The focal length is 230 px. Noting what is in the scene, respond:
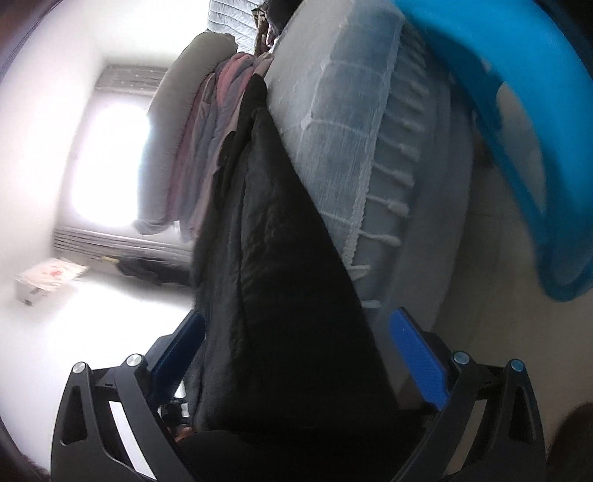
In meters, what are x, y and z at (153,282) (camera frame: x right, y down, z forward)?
(-1.510, 0.370, 2.067)

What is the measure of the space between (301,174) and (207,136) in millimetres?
761

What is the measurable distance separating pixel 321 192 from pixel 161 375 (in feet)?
0.54

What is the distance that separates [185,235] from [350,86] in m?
1.08

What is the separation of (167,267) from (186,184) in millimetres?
1526

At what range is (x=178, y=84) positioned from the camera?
1.903 feet

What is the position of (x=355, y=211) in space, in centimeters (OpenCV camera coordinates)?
(4.7, -2.9, 17.4)

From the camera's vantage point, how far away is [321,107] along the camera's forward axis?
0.592 ft

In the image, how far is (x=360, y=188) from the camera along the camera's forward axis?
0.566 ft

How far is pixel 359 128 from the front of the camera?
0.17 m

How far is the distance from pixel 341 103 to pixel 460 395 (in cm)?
21.5

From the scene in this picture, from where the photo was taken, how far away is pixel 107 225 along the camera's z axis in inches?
75.16

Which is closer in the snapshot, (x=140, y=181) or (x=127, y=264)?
(x=140, y=181)

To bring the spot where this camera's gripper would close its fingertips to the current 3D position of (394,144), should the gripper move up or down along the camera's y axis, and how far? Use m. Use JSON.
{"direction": "up", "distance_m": 0.126}

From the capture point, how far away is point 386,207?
0.18 meters

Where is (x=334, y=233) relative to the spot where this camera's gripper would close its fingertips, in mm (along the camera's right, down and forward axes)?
(29, -48, 49)

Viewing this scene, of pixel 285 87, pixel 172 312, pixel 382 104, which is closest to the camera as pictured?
pixel 382 104

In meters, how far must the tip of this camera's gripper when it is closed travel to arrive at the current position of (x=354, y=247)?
0.07

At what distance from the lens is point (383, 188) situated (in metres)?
0.17

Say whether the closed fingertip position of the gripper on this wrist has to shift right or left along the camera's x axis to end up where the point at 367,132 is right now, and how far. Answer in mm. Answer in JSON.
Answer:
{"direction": "right", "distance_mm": 59}

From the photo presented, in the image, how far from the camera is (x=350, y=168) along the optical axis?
0.17 m

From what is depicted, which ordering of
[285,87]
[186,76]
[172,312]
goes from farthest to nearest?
[172,312]
[186,76]
[285,87]

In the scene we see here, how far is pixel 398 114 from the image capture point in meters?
0.17

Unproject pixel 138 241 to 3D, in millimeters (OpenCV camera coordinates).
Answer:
(-1654, -62, 1987)

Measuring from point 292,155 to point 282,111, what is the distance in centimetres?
12.0

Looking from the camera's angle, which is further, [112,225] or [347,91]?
[112,225]

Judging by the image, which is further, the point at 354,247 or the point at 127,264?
the point at 127,264
